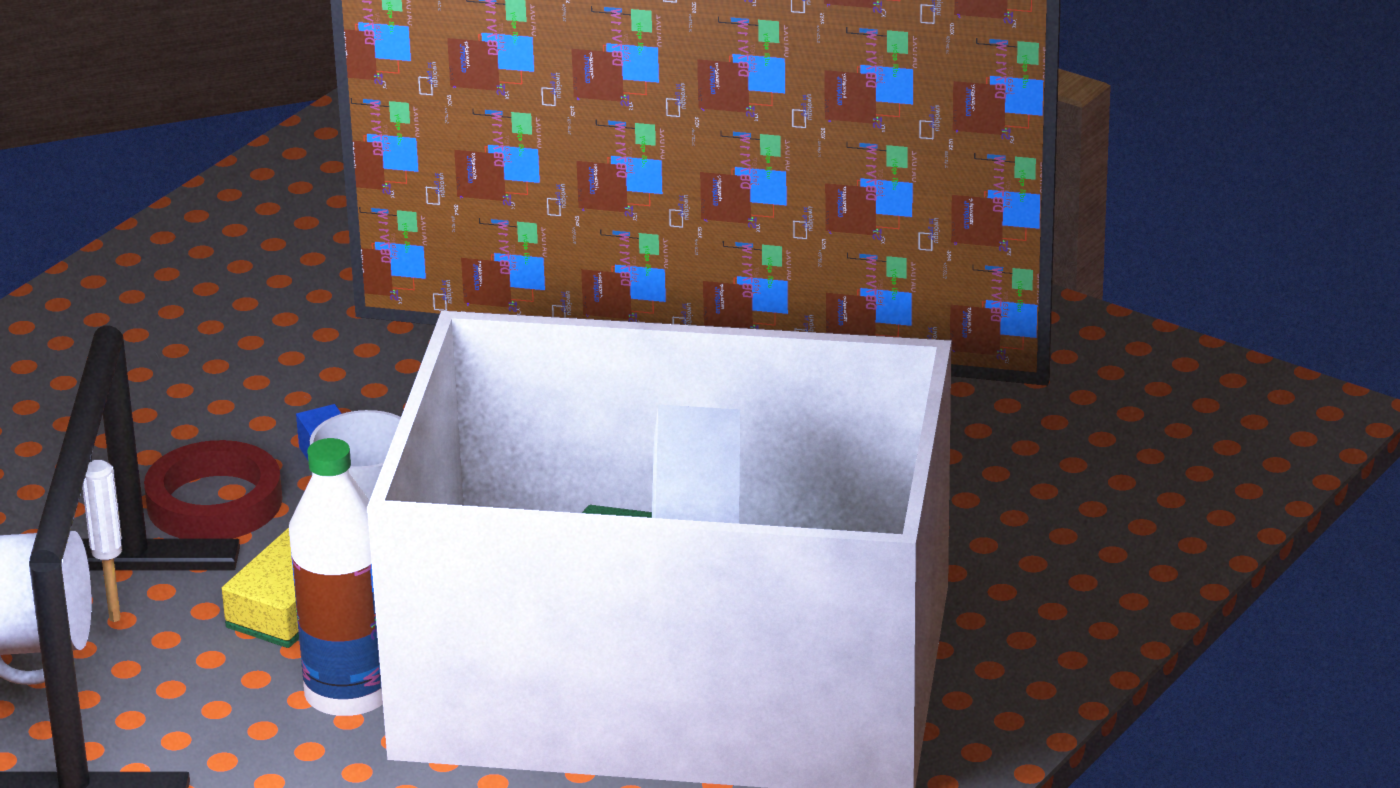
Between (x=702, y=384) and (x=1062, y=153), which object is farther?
(x=1062, y=153)

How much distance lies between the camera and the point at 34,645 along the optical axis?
289.1cm

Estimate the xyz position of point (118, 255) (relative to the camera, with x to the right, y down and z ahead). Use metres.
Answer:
(-0.504, -0.120, 3.554)

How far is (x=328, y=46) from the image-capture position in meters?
5.559

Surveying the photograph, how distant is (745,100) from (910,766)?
0.513m

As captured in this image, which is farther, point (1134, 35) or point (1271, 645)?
point (1134, 35)

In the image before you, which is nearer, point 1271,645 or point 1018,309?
point 1018,309

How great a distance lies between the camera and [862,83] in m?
2.999

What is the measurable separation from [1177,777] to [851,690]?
1.521 meters

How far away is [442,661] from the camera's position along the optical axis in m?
2.894

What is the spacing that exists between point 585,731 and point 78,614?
0.369m

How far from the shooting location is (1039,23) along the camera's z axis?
9.650 ft

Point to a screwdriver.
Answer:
(103,526)

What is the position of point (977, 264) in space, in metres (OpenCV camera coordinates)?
(0.207, -0.097, 3.061)

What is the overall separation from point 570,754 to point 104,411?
0.460 meters

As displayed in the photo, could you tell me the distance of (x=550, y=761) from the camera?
2.929 m

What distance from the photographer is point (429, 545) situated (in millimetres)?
2840

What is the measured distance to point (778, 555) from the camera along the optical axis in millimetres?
2802
